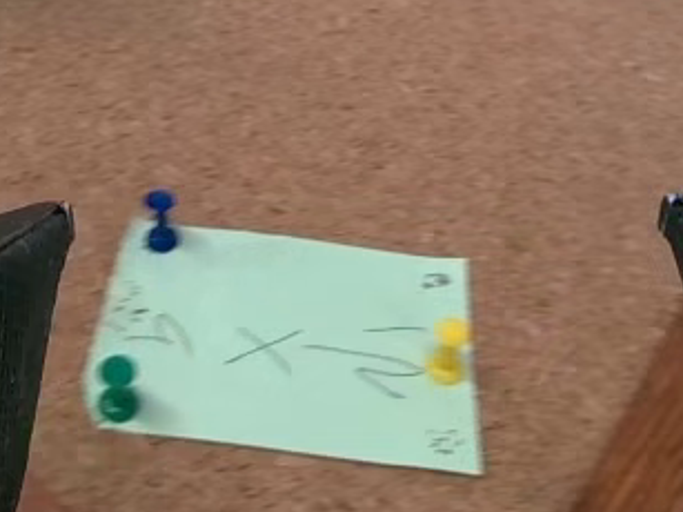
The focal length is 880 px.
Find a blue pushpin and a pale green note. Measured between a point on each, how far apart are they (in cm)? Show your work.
Blue pushpin: at (159, 214), depth ≈ 18.6 cm
Pale green note: at (292, 361), depth ≈ 17.3 cm
Gap across the image ≈ 4.0 cm
Depth gap = 18.6 − 17.3 = 1.3 cm
Straight-line distance = √(gap across the image² + depth gap²) = √(4.0² + 1.3²) = 4.2 cm
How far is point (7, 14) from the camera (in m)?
0.241
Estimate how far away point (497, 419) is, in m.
0.169
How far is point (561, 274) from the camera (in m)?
0.197
